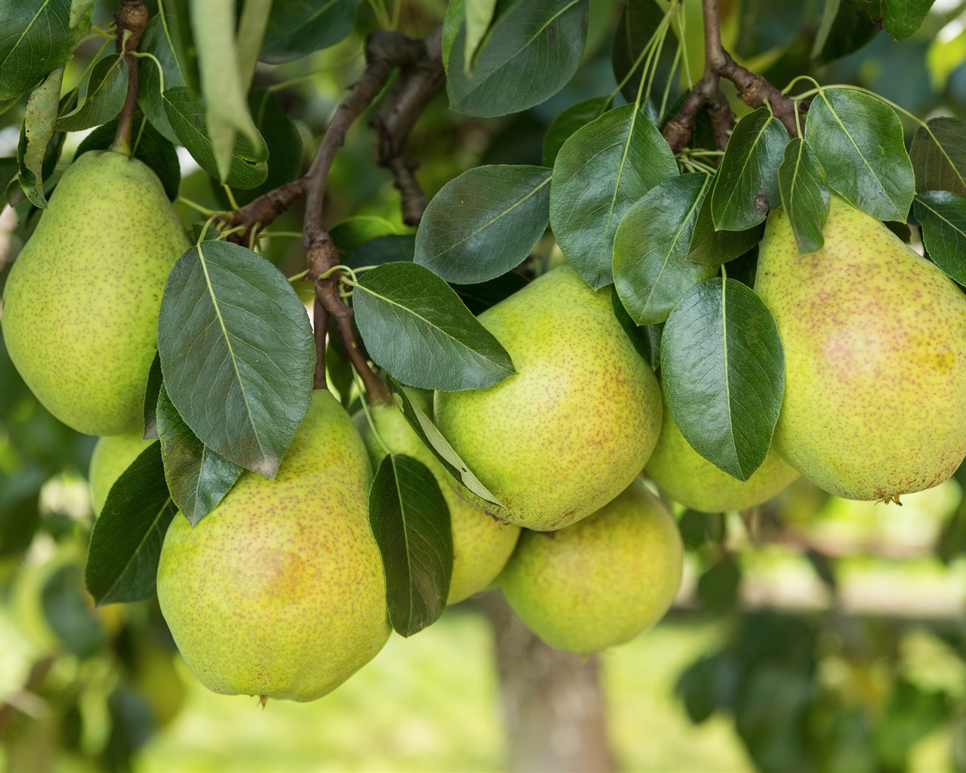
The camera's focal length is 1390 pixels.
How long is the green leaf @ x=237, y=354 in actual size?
Approx. 0.074 m.
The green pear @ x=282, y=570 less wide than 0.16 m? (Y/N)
Y.
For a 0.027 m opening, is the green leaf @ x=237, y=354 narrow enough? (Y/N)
N.
